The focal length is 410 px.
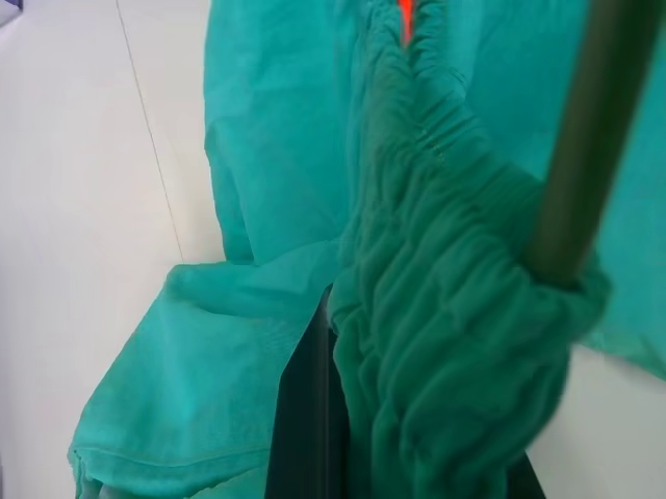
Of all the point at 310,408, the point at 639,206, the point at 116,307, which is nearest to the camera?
the point at 310,408

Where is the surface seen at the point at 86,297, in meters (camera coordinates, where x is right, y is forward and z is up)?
(-0.168, 0.276, -0.030)

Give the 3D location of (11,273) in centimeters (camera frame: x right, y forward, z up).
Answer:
(-24.9, 31.3, -1.6)

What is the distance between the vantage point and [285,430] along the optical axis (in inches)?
2.40

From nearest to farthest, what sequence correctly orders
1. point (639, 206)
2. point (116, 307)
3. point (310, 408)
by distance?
point (310, 408) → point (639, 206) → point (116, 307)

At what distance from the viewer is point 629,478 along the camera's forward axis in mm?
155

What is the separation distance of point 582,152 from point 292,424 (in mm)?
73

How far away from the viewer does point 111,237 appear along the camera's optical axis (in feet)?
0.880

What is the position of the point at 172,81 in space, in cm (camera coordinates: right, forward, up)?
(-9.9, 25.0, 10.6)

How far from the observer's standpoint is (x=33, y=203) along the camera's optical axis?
0.306 m

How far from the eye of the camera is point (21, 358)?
30.3 centimetres

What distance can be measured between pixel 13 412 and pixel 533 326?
376 millimetres

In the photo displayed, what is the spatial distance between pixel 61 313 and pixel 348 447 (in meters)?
0.297

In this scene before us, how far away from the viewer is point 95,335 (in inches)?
10.66

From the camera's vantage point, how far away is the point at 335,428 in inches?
2.37

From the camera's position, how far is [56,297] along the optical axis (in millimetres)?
289

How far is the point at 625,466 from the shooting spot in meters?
0.156

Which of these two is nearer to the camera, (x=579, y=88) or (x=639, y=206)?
(x=579, y=88)

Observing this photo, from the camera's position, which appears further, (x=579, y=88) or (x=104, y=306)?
(x=104, y=306)

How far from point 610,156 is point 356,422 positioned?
0.069 metres

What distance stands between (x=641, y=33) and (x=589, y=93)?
0.036 ft

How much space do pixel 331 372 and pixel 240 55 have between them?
0.134 meters

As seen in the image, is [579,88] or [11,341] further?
[11,341]
